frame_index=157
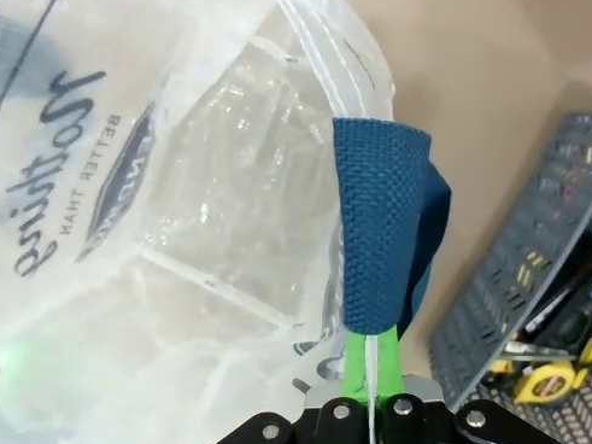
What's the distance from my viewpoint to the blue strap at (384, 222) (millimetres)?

109 mm

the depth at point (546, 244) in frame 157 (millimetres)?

280 mm

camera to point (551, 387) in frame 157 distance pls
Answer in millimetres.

392 mm

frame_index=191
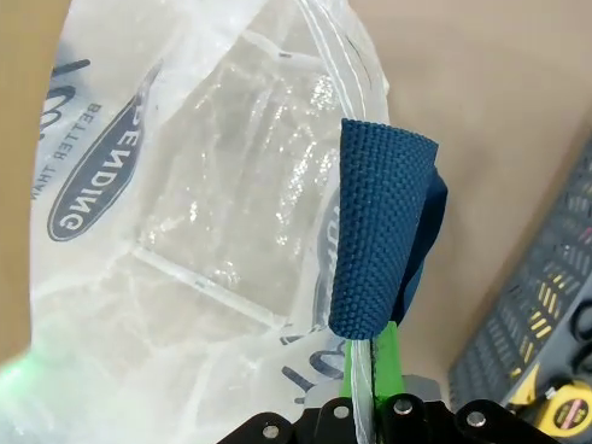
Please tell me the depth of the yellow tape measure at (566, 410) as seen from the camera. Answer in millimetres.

327 mm

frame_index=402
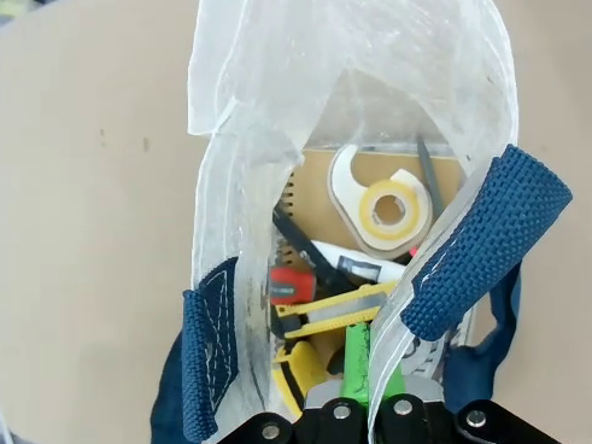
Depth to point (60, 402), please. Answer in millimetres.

470 mm

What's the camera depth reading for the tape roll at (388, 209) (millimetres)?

323 mm

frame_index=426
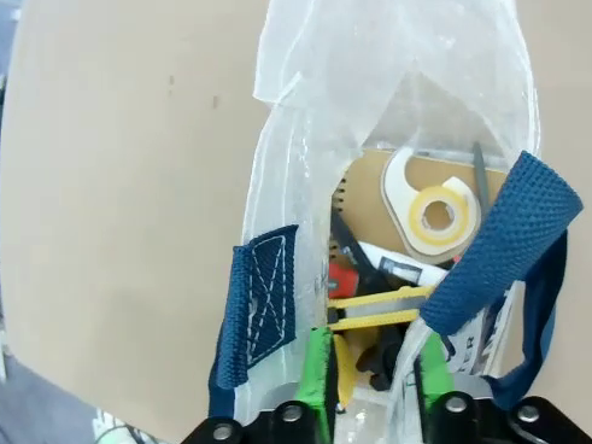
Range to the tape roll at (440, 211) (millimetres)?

305 mm

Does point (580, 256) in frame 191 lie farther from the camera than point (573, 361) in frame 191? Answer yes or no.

no

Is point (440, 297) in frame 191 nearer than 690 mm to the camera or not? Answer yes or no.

yes

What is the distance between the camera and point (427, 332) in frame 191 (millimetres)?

370 mm

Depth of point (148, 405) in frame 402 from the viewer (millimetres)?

437 mm

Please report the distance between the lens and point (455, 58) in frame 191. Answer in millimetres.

335 mm

